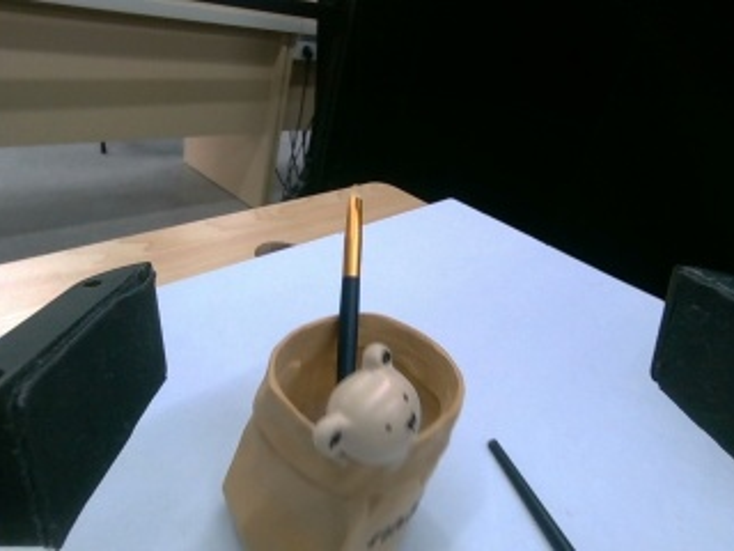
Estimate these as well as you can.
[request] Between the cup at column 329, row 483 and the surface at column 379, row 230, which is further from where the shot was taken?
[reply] The surface at column 379, row 230
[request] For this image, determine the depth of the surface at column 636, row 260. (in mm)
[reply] 1081 mm
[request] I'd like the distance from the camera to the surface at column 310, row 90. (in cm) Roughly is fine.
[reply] 179 cm
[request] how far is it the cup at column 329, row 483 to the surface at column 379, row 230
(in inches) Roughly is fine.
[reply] 13 in
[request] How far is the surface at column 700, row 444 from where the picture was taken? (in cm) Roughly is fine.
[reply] 31 cm
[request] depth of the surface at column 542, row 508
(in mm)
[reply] 238 mm
